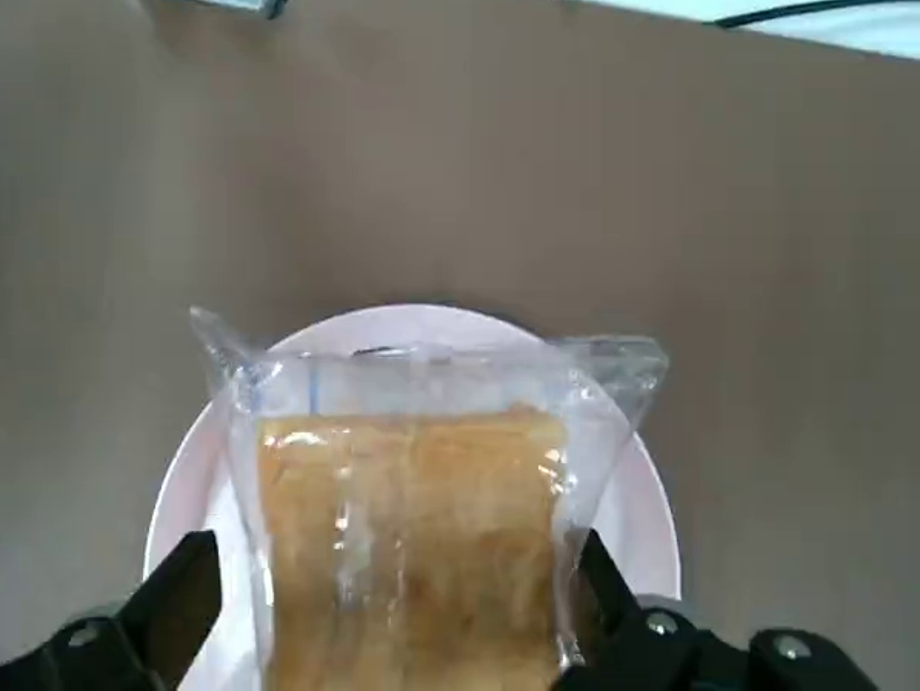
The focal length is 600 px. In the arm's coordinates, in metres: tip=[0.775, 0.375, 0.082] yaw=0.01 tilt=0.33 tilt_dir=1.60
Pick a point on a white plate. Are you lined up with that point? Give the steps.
White plate: at (190, 474)
Going straight down, the gripper lands at: (396, 533)
Gap right in the image ≈ -0.080 m
Gap up in the image ≈ 0.013 m
Image right, in the arm's axes = (cos(yaw), sin(yaw)) = (cos(0.01), sin(0.01)) = (1.000, 0.010)
Image up, in the arm's axes = (-sin(yaw), cos(yaw)) = (-0.010, 1.000)
Move = gap right · image right + gap up · image up = -0.080 · (1.000, 0.010) + 0.013 · (-0.010, 1.000) = (-0.080, 0.012) m
New position = tip + move = (0.775, 0.375) + (-0.080, 0.012) = (0.695, 0.387) m
Length of the move = √((-0.080)² + 0.012²) = 0.081 m
Lined up (within 0.02 m)? 0.081 ≥ 0.02, so no
